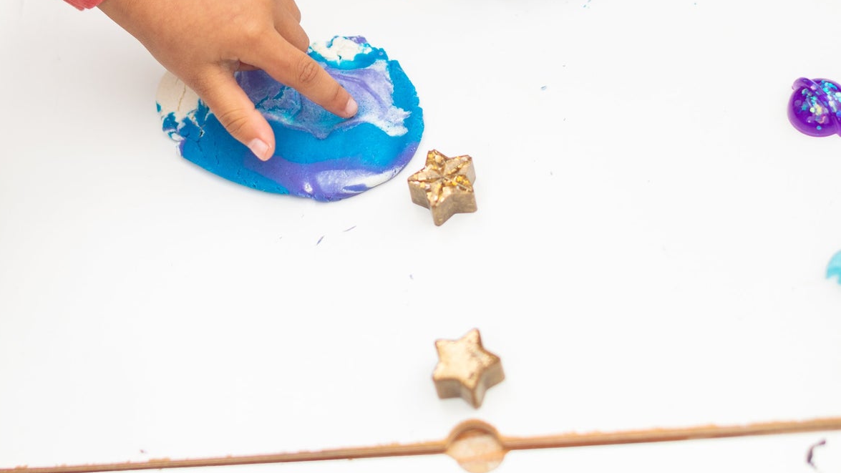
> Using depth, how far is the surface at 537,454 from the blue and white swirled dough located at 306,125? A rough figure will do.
About 17 cm.
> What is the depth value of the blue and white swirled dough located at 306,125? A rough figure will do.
About 70 cm.
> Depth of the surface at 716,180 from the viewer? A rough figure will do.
About 67 cm.
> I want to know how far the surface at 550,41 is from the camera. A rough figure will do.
About 72 cm.
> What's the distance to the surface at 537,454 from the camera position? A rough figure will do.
About 62 cm.
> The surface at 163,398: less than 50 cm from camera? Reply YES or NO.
NO.
